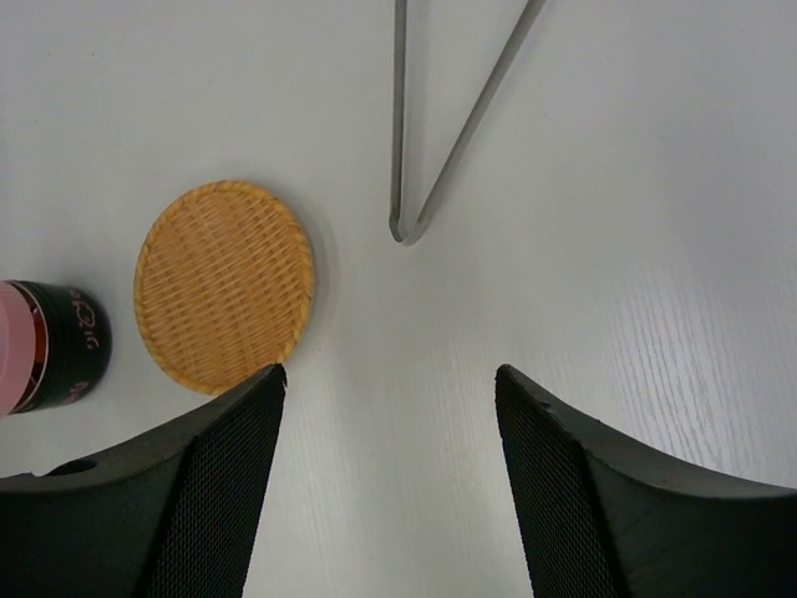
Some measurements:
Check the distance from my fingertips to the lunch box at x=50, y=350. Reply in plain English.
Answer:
The straight-line distance between the gripper tips and the lunch box at x=50, y=350 is 0.38 metres.
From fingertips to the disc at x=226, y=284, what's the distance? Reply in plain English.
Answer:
Distance from the fingertips to the disc at x=226, y=284: 0.30 metres.
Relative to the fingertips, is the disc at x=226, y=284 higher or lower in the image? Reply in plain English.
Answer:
In the image, the disc at x=226, y=284 appears higher than the fingertips.
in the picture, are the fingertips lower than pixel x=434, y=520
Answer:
No.
